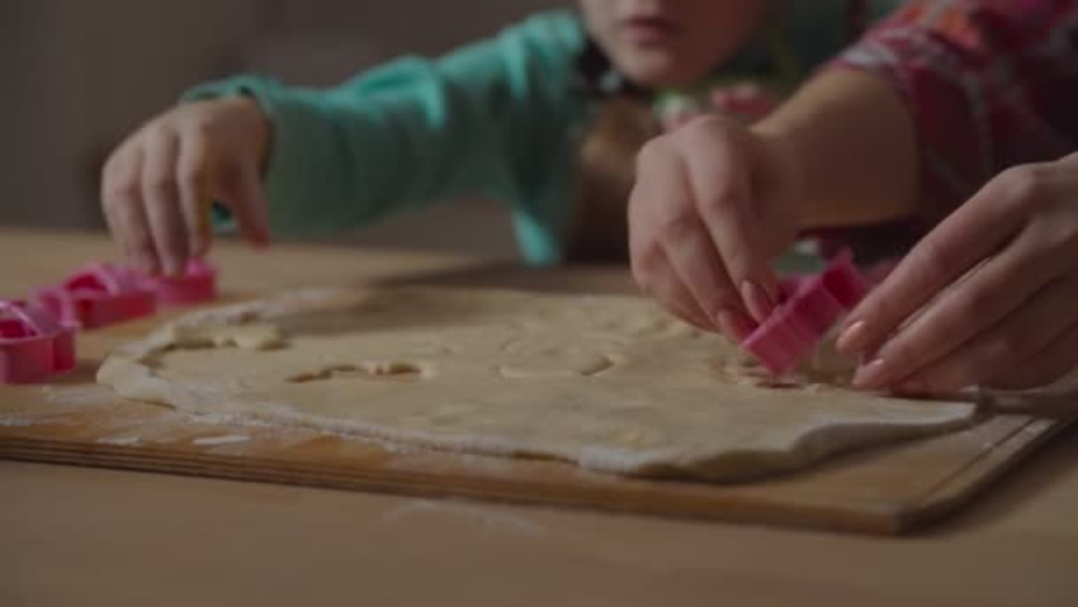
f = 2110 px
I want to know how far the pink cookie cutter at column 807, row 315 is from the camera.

86 centimetres.

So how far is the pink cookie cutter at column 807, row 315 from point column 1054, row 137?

37 centimetres.

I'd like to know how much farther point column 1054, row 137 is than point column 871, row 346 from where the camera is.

33 centimetres.

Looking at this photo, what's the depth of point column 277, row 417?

82 centimetres.

